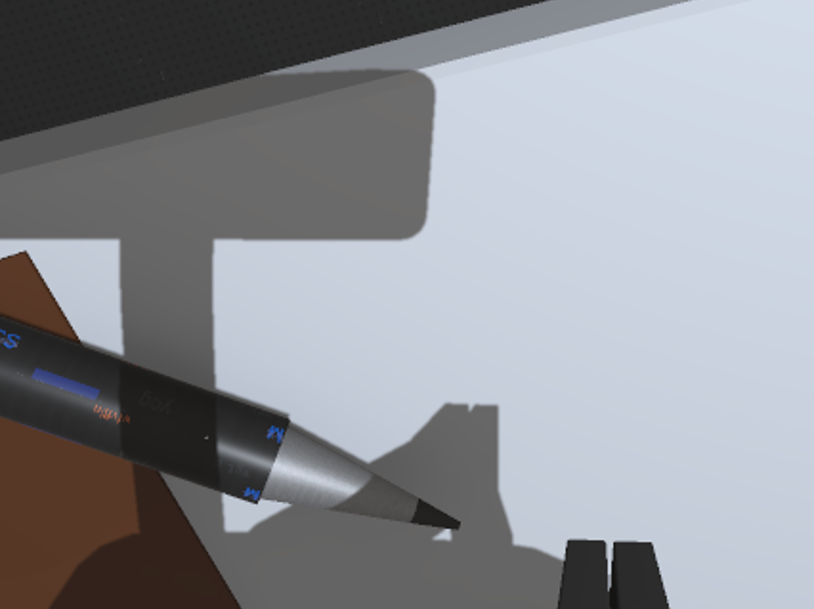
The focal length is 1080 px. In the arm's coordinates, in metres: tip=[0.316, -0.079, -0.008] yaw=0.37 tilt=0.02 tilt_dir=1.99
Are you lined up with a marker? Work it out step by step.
Marker: pixel (134, 413)
Where the gripper would land: (587, 289)
Offset right in the image ≈ -0.085 m
Offset up in the image ≈ -0.021 m
Image right, in the arm's axes = (cos(yaw), sin(yaw)) = (cos(0.37), sin(0.37)) = (0.932, 0.362)
Image up, in the arm's axes = (-sin(yaw), cos(yaw)) = (-0.362, 0.932)
Move = offset right × image right + offset up × image up = -0.085 × (0.932, 0.362) + (-0.021) × (-0.362, 0.932) = (-0.072, -0.050) m
Target = tip + move = (0.316, -0.079) + (-0.072, -0.050) = (0.244, -0.129) m
Length of the move = √((-0.072)² + (-0.050)²) = 0.088 m
Lined up (within 0.02 m)? 0.088 ≥ 0.02, so no
